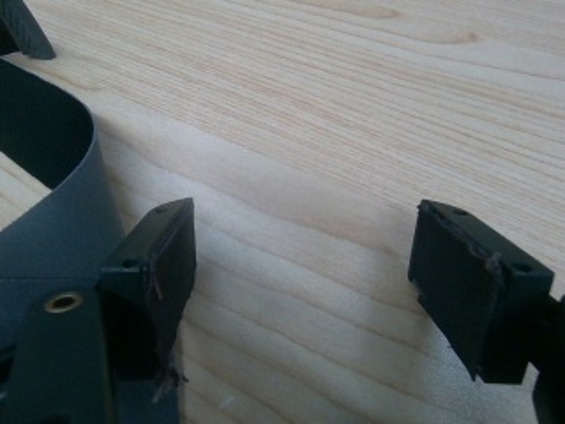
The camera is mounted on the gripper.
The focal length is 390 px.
distance from camera to the surface at (451, 366)? No need to be exact.
Answer: 99 mm
distance from the surface at (115, 285) to the surface at (541, 223)? No need to be exact.
Answer: 122 mm
Could you check which is nearer to the camera, the surface at (447, 172) or the surface at (115, 285)?
Answer: the surface at (115, 285)
How far does the surface at (541, 223) lie from the point of view of this shot? No need to be exact.
Answer: 121 mm
Guess how far the surface at (22, 179) is from the lens. No need to be exact.
Answer: 120 mm
